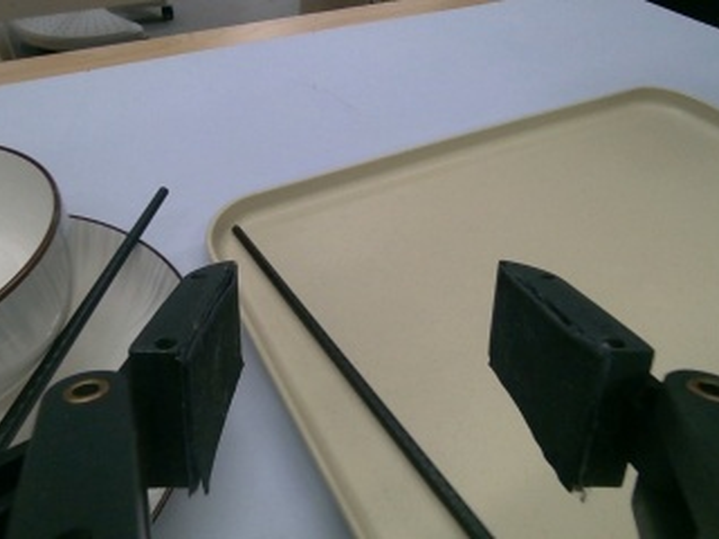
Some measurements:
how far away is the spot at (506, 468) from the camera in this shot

181 millimetres.

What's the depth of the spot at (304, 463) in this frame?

176 millimetres.

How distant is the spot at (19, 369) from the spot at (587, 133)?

360 millimetres.

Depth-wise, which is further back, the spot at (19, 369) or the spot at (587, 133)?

The spot at (587, 133).

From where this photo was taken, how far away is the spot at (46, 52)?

1545 millimetres.

